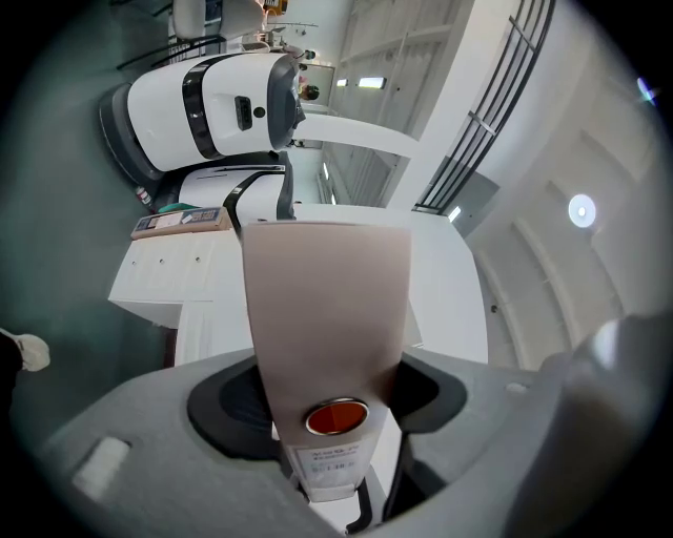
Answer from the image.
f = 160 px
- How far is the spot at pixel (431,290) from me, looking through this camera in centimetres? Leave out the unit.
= 153.7
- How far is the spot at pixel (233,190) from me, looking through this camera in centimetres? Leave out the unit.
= 93.0
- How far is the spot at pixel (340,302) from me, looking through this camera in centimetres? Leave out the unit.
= 6.8
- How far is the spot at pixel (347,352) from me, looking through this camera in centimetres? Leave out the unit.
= 7.1
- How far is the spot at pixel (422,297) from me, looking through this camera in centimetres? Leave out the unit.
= 145.4
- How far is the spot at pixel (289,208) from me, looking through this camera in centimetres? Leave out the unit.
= 115.5
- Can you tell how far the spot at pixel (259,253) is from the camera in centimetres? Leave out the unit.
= 6.1
